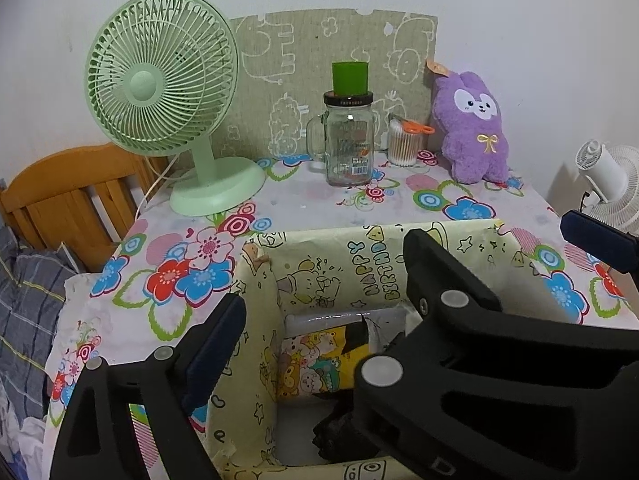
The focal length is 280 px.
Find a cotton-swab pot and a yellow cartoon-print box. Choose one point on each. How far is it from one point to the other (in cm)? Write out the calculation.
Cotton-swab pot: at (403, 140), depth ≈ 45.0 cm
Yellow cartoon-print box: at (337, 266), depth ≈ 19.4 cm
Difference in the image plane ≈ 19.7 cm
Depth difference = 45.0 - 19.4 = 25.6 cm
Straight-line distance = sqrt(difference in the image plane^2 + depth difference^2) = sqrt(19.7^2 + 25.6^2) = 32.3 cm
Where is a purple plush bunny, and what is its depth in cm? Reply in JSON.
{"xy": [472, 135], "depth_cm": 40.6}
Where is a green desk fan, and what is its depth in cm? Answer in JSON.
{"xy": [167, 95], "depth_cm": 23.3}
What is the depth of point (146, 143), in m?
0.267
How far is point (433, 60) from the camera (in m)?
0.442
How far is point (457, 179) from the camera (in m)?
0.432
